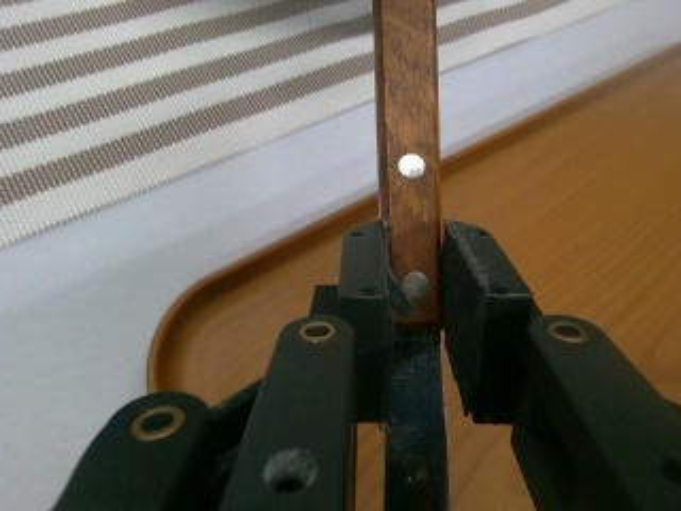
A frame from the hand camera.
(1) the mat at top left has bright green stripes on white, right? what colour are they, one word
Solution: Brown
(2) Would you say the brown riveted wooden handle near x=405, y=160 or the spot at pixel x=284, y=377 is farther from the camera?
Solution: the brown riveted wooden handle near x=405, y=160
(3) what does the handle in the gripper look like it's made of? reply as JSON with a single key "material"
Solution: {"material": "wood"}
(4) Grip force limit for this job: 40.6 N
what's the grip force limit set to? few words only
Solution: 40.6 N
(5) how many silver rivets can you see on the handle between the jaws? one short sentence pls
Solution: Two rivets are visible on the handle.
